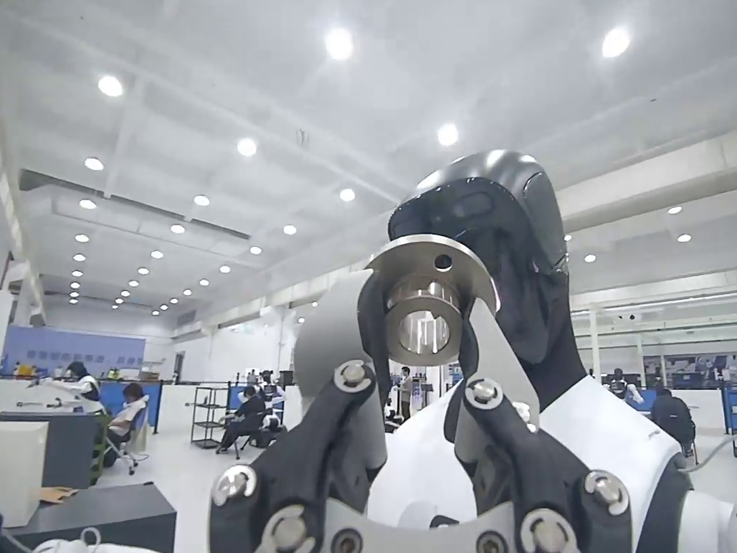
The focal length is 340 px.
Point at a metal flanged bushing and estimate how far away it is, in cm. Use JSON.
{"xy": [432, 278], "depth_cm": 13.8}
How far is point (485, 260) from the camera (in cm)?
32.9
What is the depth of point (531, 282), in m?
0.329
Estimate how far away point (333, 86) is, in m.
4.518
